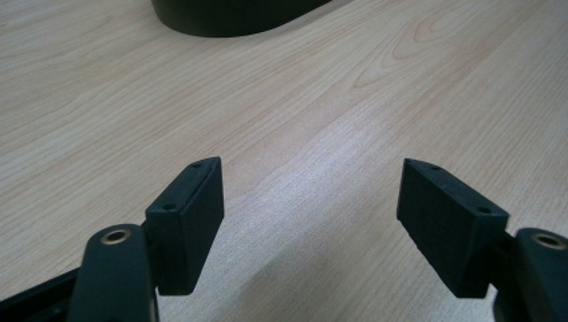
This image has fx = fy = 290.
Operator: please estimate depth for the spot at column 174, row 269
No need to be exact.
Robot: Roughly 7 centimetres.
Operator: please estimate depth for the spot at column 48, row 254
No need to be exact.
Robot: Roughly 13 centimetres.
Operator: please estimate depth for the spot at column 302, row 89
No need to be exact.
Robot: Roughly 19 centimetres.
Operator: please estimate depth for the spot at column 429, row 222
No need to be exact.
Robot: Roughly 8 centimetres.
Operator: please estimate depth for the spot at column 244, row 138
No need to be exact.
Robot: Roughly 17 centimetres.
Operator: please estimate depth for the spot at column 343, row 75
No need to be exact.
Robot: Roughly 20 centimetres.
